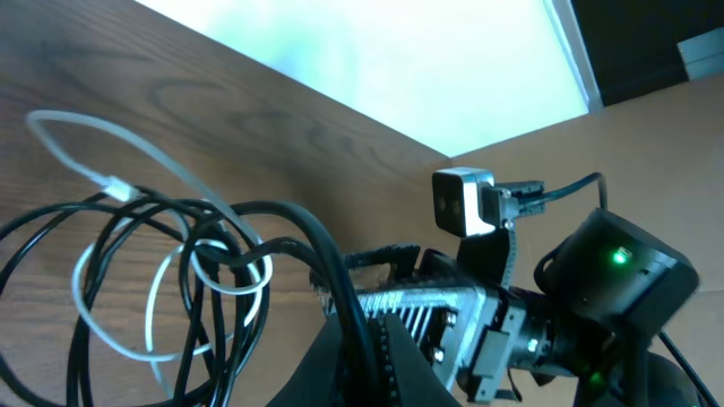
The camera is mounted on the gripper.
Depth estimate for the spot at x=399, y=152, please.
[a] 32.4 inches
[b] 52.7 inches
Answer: a
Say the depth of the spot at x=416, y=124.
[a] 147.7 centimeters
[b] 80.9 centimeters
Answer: b
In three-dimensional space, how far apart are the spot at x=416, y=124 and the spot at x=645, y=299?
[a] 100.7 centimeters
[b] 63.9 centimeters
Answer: b
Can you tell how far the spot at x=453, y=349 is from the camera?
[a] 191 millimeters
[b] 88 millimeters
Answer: a
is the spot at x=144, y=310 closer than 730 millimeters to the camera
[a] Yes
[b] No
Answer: a
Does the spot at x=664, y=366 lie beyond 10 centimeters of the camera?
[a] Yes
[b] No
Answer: a
